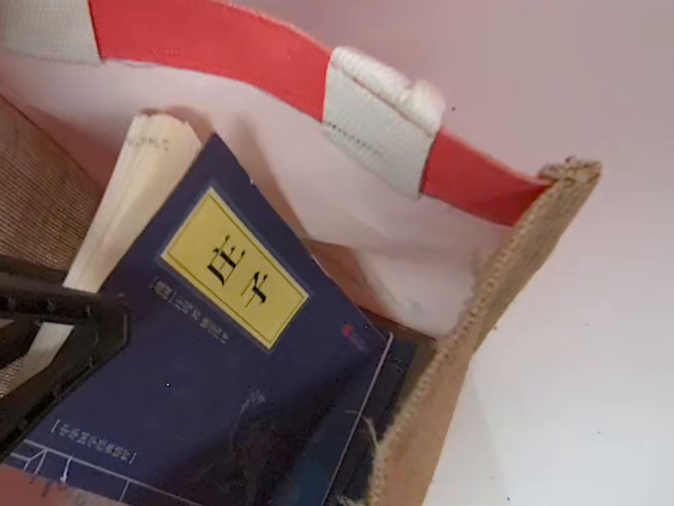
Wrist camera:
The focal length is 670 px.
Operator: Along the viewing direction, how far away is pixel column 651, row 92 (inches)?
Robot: 17.7 inches
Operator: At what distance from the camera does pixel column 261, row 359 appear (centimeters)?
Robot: 30.7 centimeters
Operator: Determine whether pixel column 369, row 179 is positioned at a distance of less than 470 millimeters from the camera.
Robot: yes
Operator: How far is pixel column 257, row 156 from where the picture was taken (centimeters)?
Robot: 26.3 centimeters
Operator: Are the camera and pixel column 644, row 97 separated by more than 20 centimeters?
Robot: yes
